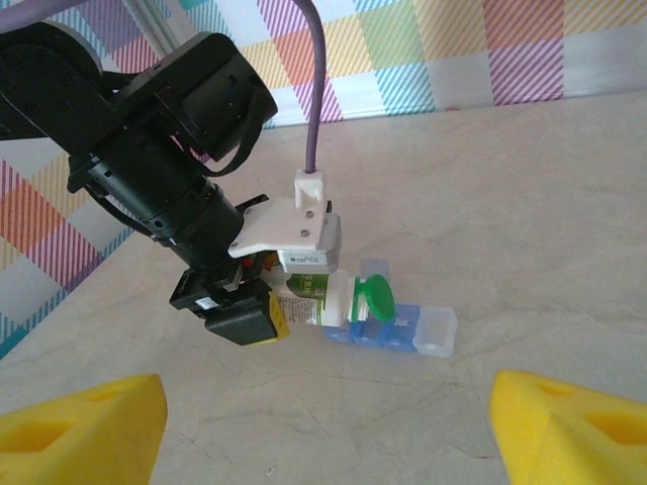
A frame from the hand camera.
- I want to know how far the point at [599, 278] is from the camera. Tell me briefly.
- The range from the camera to the point at [599, 278] is 12.6 in.
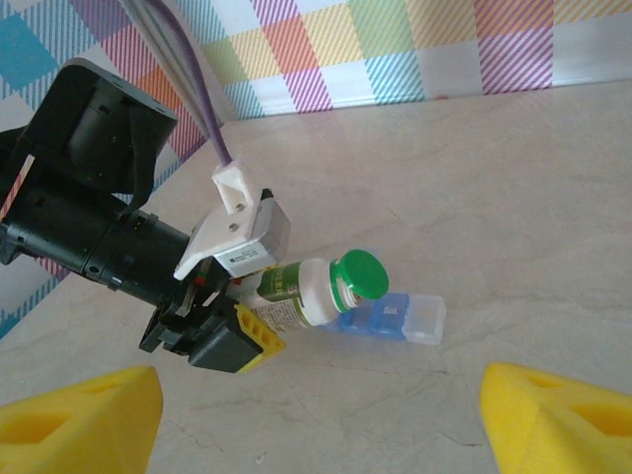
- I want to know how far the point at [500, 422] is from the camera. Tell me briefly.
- The range from the camera to the point at [500, 422] is 3.3 in.
